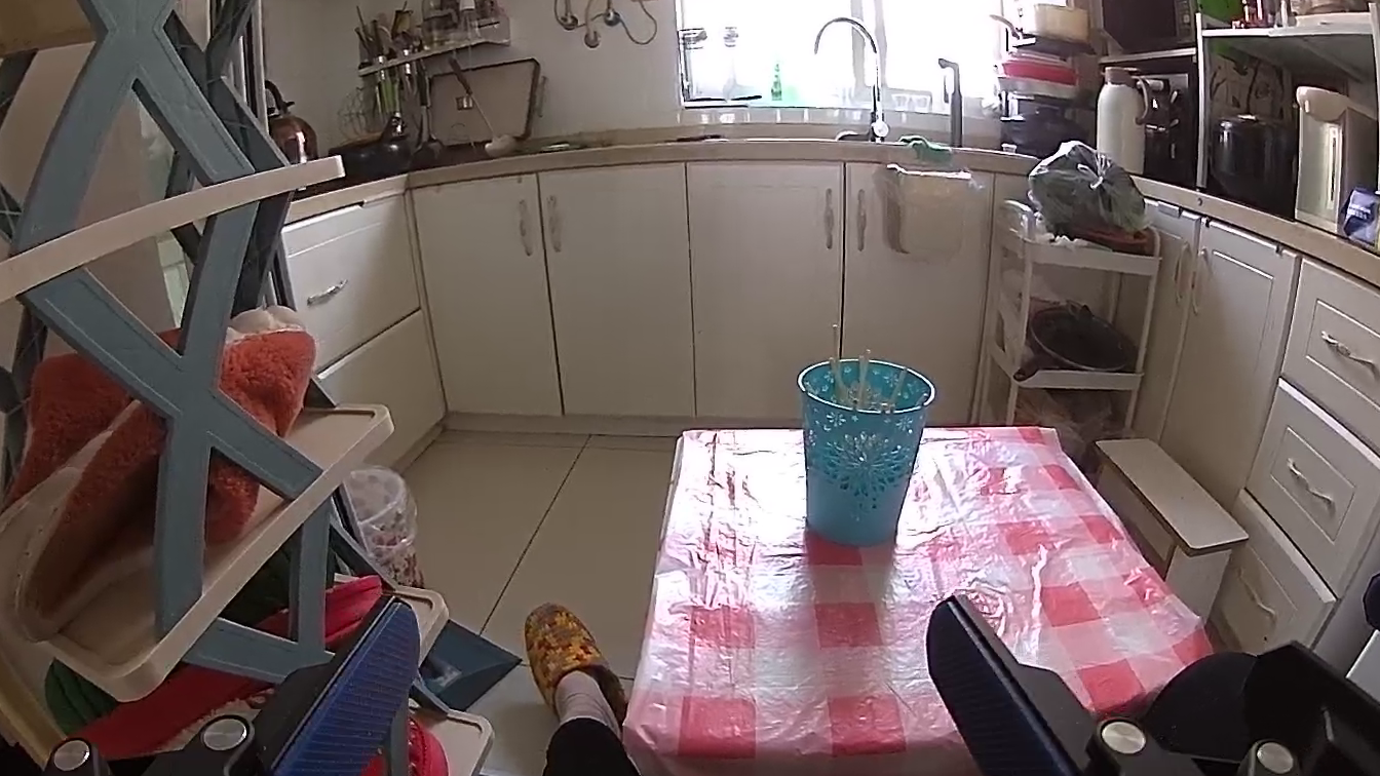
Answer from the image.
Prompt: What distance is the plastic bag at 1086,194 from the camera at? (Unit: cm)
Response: 102.2 cm

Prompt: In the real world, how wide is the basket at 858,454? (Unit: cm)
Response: 11.0 cm

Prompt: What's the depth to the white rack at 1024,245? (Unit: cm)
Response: 113.3 cm

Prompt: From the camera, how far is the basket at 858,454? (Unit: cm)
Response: 57.0 cm

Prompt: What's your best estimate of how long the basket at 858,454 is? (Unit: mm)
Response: 186 mm

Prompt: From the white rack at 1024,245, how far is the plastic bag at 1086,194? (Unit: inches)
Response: 7.2 in

